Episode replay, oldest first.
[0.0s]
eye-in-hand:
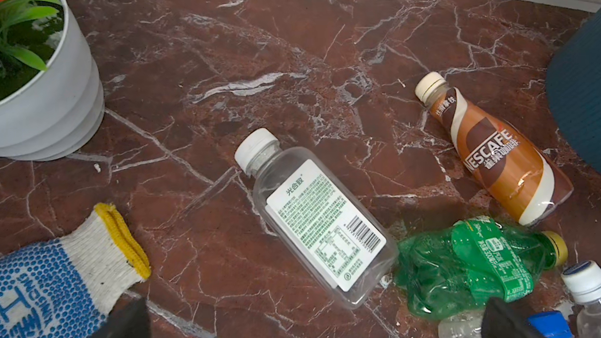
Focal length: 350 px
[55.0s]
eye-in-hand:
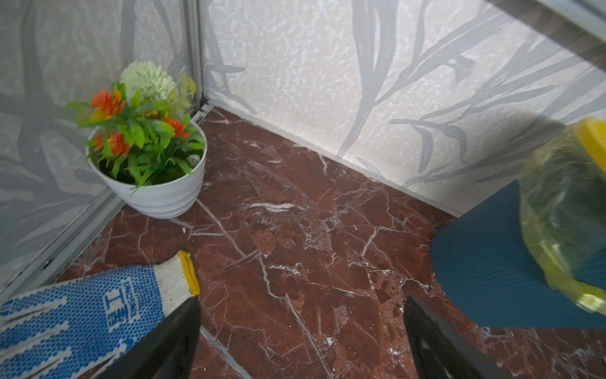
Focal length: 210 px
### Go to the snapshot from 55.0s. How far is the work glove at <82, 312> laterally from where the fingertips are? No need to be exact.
Left 26 centimetres

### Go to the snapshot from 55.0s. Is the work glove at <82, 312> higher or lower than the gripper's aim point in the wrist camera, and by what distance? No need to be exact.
Down 15 centimetres

